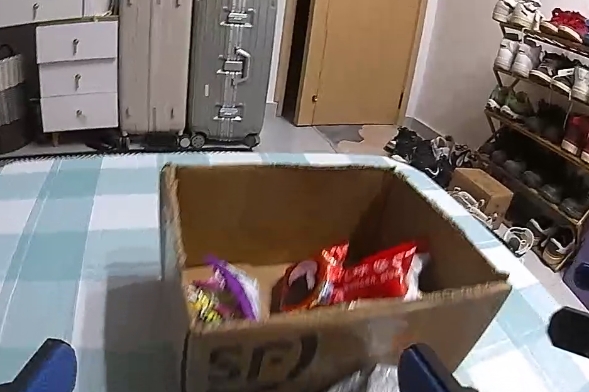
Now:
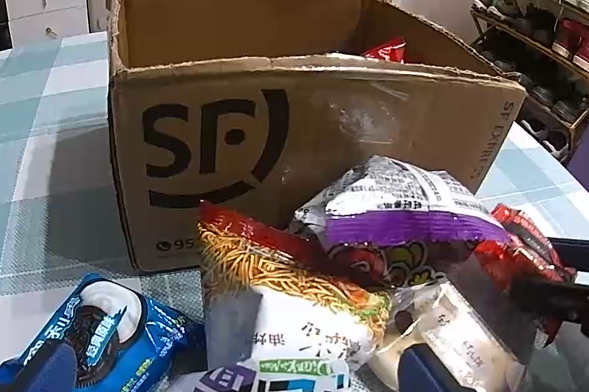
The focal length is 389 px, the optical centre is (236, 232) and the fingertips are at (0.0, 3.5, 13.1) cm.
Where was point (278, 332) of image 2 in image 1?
out of view
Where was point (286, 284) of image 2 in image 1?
out of view
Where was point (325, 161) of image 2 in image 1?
[340, 363]
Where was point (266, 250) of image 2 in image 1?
out of view
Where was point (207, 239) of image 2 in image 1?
out of view
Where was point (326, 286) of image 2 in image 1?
out of view
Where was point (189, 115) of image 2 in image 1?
[243, 351]
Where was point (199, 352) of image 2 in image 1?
out of view
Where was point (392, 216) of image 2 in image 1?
out of view
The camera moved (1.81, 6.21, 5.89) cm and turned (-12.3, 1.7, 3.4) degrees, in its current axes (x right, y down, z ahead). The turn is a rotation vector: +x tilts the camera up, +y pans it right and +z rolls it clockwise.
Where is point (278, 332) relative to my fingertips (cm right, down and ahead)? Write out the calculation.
Match in image 1: out of view, so can't triangulate
Depth ≈ 11.9 cm
Right of the camera = (x - centre x) * depth / focal length = (278 - 236) * 11.9 / 389 = 1.3 cm
Down from the camera = (y - centre y) * depth / focal length = (332 - 232) * 11.9 / 389 = 3.1 cm
Offset = (right, down, depth) - fingertips = (1.3, 3.1, 11.9) - (0.0, 3.5, 13.1) = (1.3, -0.4, -1.2) cm
If I closed now, would that point be between the fingertips? yes
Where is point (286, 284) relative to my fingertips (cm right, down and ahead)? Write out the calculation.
Match in image 1: out of view, so can't triangulate
Depth ≈ 13.3 cm
Right of the camera = (x - centre x) * depth / focal length = (286 - 236) * 13.3 / 389 = 1.7 cm
Down from the camera = (y - centre y) * depth / focal length = (284 - 232) * 13.3 / 389 = 1.8 cm
Offset = (right, down, depth) - fingertips = (1.7, 1.8, 13.3) - (0.0, 3.5, 13.1) = (1.7, -1.7, 0.2) cm
If I closed now, would that point be between the fingertips? maybe
